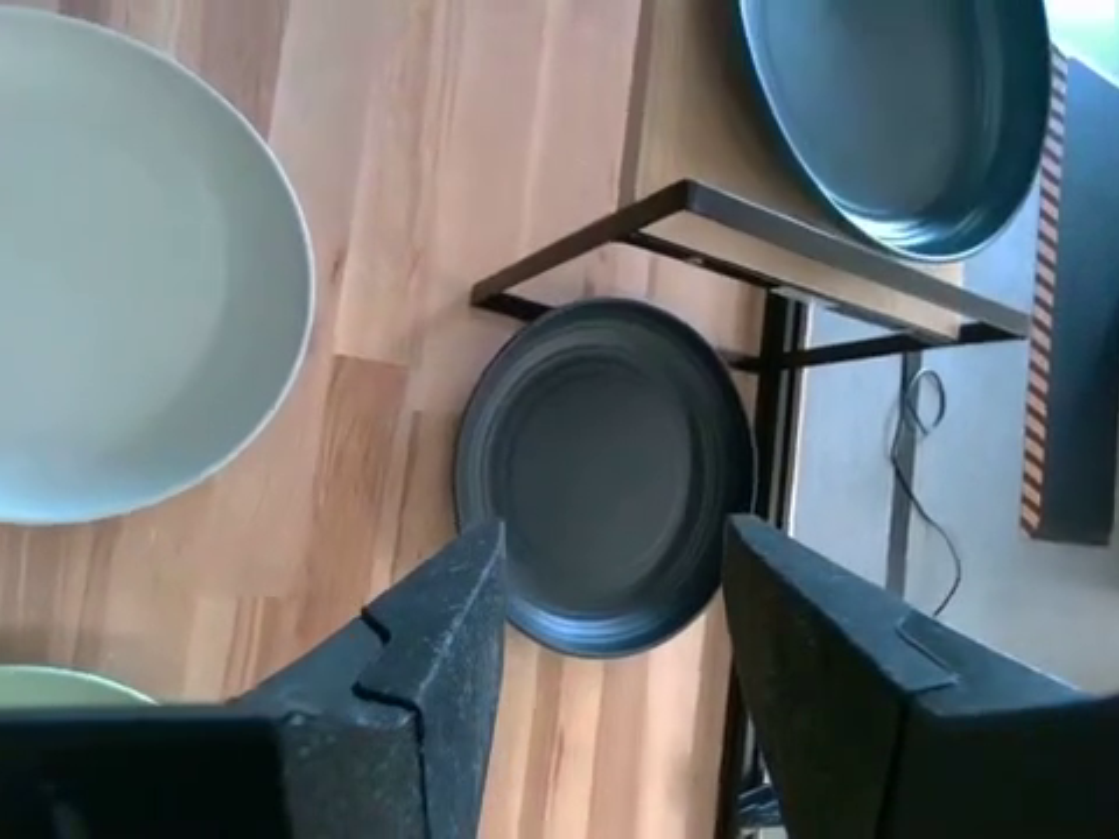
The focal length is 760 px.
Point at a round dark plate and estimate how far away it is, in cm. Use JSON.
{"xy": [607, 443], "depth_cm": 43.8}
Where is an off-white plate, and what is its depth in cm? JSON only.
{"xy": [52, 255], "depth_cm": 30.9}
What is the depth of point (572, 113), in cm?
43.5
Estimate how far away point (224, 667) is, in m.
0.342
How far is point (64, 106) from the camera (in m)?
0.307
